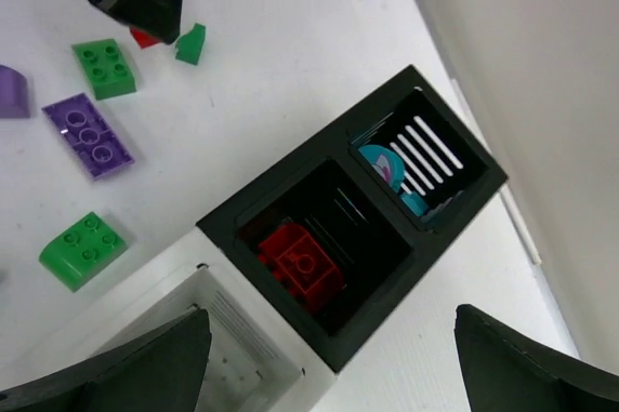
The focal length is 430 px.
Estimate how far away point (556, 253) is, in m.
0.483
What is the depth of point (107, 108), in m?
0.338
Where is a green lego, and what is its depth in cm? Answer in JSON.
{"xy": [89, 246], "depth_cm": 29.2}
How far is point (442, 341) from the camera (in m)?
0.399
